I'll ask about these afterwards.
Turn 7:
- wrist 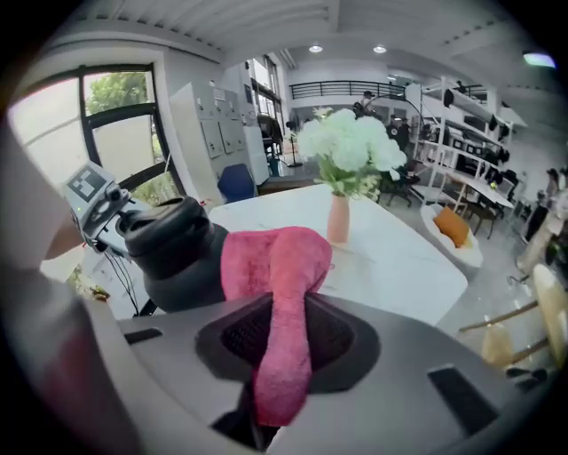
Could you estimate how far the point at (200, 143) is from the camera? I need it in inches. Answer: 46.2
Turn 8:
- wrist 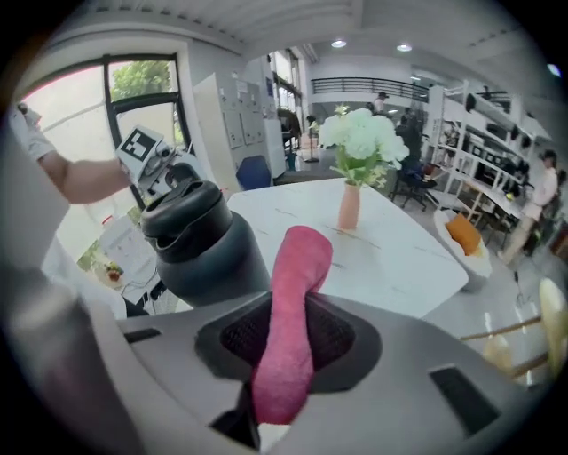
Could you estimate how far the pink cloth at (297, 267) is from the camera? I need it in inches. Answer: 4.2
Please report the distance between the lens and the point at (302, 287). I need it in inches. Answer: 3.9
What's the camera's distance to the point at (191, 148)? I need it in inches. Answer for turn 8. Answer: 59.0
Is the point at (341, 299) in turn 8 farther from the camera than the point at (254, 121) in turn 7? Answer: No
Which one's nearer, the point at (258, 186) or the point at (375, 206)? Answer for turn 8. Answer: point at (375, 206)
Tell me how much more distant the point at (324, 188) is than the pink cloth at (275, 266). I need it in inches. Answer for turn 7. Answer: 21.0
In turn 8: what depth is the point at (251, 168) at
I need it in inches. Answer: 57.9
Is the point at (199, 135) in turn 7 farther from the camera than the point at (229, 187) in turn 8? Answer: No
